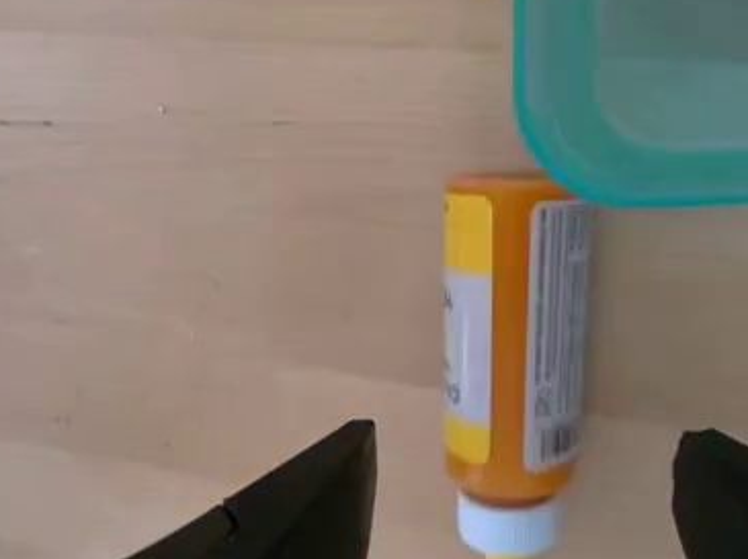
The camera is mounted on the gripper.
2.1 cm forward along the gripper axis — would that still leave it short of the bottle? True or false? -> True.
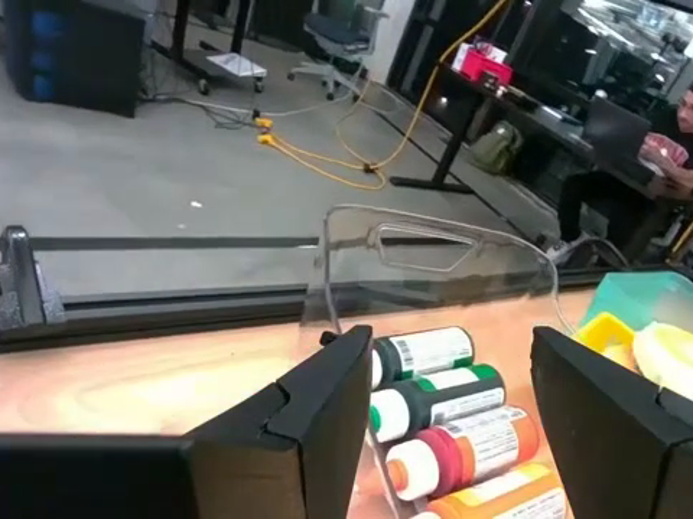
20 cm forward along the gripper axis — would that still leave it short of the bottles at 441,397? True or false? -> False.
